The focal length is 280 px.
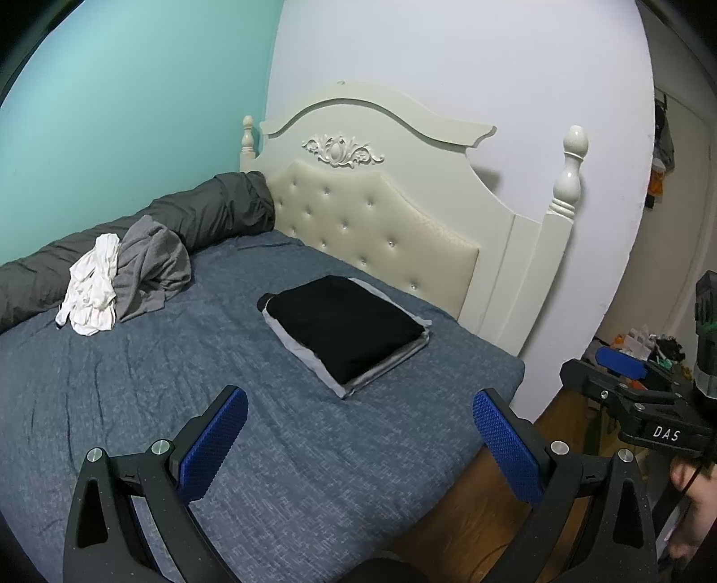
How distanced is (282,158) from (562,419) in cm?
176.0

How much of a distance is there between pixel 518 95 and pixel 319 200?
28.55 inches

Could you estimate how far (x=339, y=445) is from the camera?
0.421 meters

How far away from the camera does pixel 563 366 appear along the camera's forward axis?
5.60 inches

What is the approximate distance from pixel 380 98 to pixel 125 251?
0.919 meters

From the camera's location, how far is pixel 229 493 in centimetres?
31.7

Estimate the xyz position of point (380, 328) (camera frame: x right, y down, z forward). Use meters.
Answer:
(0.040, 0.044, 0.561)

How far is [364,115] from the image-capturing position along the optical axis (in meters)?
0.680

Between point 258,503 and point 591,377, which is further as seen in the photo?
point 258,503

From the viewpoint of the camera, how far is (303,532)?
28.6cm

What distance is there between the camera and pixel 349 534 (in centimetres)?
29.1

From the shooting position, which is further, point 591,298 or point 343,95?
point 343,95

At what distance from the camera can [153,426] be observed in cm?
38.8

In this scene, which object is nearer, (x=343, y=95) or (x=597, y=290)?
(x=597, y=290)

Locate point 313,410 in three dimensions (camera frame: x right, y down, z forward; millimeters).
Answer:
(-85, 189, 477)

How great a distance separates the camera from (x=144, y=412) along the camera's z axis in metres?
0.407

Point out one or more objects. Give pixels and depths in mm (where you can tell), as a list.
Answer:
- blue bed (135, 404): 412 mm
- rolled dark grey duvet (202, 215): 947 mm
- crumpled grey garment (153, 265): 680 mm
- cream tufted headboard (371, 224): 809 mm
- folded black garment (345, 325): 562 mm
- crumpled white garment (92, 287)

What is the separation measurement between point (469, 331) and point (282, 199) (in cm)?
87.8
